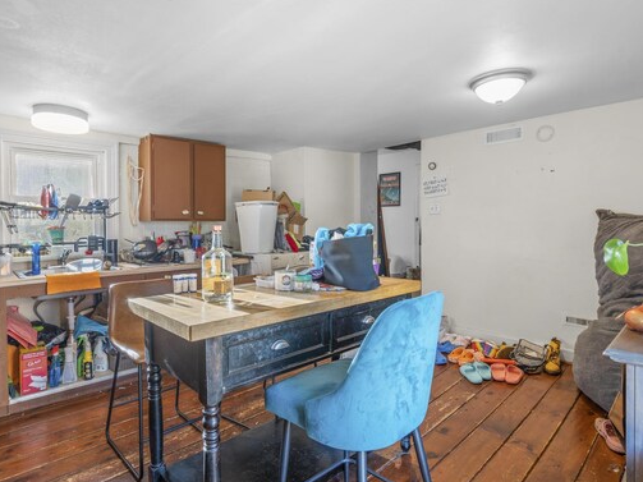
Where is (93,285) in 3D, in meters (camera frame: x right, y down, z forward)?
(-1.71, 0.33, 2.85)

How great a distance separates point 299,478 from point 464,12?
2.18 metres

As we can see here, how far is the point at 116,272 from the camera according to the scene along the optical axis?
3.00m

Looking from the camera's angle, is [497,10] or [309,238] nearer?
[497,10]

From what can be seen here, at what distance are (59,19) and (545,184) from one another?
3.68 m

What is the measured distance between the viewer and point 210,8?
5.27 feet

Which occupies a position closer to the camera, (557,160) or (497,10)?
(497,10)

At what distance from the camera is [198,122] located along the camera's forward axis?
336 cm

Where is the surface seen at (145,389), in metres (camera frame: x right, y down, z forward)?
(-1.37, 1.14, 2.97)

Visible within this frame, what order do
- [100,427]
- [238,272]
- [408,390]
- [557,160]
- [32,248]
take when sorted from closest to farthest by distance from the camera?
[408,390], [100,427], [32,248], [557,160], [238,272]

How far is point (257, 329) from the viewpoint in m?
1.36

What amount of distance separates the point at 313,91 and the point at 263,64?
55cm

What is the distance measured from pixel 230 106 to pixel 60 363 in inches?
91.0

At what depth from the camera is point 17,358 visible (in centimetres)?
266

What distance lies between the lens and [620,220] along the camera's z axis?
304 cm

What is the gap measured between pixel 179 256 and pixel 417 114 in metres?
2.51

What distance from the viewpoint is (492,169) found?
384cm

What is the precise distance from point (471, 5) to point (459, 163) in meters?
2.53

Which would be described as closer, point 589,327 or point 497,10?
point 497,10

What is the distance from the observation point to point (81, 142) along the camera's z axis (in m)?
3.46

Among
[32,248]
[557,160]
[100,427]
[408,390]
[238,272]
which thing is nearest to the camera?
[408,390]

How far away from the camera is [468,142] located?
3.98 metres

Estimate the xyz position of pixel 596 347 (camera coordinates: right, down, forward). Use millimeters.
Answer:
(1829, 706, 2720)
